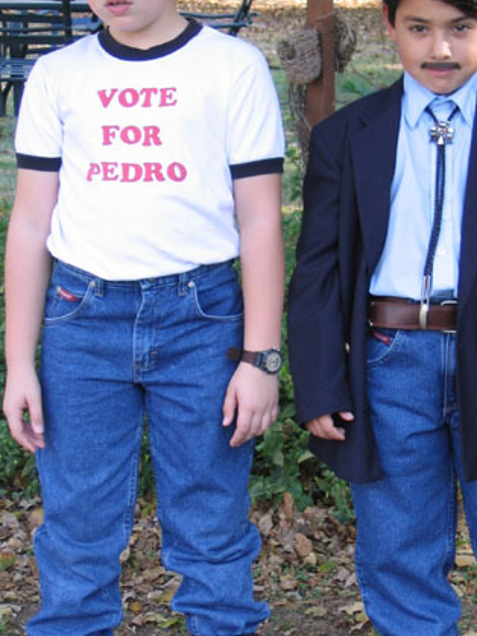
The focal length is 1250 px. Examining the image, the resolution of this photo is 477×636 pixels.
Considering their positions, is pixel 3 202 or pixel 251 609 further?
pixel 3 202

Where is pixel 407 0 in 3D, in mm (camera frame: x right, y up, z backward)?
(322, 604, -2386)

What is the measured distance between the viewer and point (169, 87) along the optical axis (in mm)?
2391

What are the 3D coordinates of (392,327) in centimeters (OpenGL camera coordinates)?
(30, -2, -245)

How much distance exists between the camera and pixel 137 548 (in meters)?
3.82

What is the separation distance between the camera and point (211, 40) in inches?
96.3

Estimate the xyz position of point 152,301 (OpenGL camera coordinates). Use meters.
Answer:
(-0.17, 0.03, -2.43)

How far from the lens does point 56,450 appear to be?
8.36 feet

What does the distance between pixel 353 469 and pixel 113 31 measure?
0.98m

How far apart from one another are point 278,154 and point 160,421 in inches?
23.3

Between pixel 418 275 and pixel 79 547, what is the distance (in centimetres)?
88

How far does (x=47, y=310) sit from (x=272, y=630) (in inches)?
50.2

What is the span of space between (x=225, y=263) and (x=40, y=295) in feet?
1.26

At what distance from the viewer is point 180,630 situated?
11.0 ft

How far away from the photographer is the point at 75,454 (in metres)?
2.53

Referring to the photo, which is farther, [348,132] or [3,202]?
[3,202]

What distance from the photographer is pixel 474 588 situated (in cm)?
356

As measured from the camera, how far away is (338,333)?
2462mm

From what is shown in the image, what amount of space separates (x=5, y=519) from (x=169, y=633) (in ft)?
2.94

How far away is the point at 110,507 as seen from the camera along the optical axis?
2579 millimetres
